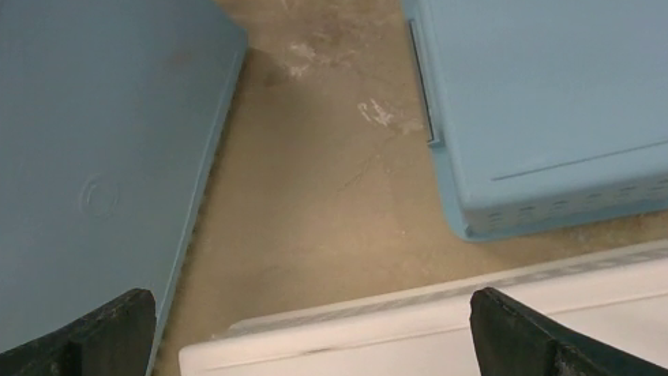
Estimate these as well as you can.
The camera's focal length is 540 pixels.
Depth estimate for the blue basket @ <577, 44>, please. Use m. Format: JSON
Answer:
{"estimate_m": 0.236}
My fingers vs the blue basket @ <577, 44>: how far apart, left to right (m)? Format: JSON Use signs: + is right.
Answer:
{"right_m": 0.118}
